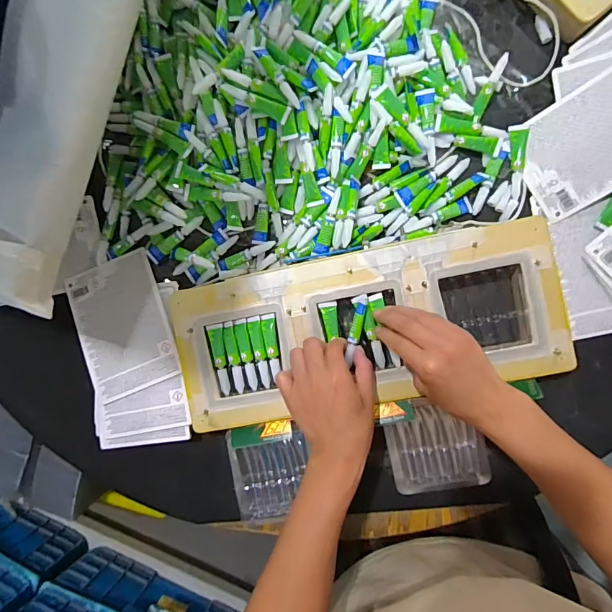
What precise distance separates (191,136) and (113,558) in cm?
70.3

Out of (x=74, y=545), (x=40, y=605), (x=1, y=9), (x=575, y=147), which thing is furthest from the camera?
(x=74, y=545)

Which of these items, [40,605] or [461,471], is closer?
[461,471]

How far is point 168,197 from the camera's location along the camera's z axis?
513 millimetres

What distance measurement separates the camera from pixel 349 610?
43.5 centimetres

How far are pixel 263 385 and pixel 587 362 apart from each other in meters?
0.368

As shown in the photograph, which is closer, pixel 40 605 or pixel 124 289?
pixel 124 289

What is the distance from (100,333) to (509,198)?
51.3cm

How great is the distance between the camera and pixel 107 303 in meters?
0.525

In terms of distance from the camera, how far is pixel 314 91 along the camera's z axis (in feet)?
1.527

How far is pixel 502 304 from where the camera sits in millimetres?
454

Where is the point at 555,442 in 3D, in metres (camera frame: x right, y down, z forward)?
(0.220, 0.120, 0.367)

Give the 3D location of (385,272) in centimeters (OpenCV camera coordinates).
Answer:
(8.8, -3.7, 46.0)

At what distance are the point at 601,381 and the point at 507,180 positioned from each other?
0.250m

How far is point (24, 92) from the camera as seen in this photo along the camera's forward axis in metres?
0.370

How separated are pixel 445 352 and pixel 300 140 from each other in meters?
0.280

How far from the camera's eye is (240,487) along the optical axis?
49.6 centimetres

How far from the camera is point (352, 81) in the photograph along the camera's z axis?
47.1 centimetres

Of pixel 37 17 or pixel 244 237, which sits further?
pixel 244 237

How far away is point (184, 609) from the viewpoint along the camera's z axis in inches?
26.14

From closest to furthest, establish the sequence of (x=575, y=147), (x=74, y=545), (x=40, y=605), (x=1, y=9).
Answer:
(x=1, y=9), (x=575, y=147), (x=40, y=605), (x=74, y=545)

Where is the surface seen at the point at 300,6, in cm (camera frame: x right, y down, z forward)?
(-0.6, -33.6, 46.6)

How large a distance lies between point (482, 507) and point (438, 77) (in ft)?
1.651
